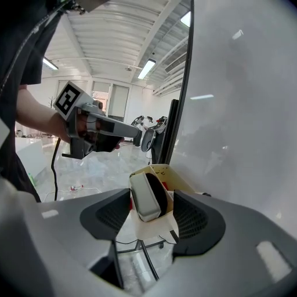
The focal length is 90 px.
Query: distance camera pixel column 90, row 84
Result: It's roughly 2.87 meters from the lens.
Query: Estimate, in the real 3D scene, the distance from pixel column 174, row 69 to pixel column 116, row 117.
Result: About 3.19 meters.
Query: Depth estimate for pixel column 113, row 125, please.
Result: It's 0.15 meters away.
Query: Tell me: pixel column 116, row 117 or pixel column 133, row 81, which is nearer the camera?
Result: That's pixel column 133, row 81.
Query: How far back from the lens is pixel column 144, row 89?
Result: Somewhere near 3.65 meters.
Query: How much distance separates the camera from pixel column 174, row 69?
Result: Its depth is about 1.69 meters.
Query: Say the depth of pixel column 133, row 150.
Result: I'd say 3.50 meters.
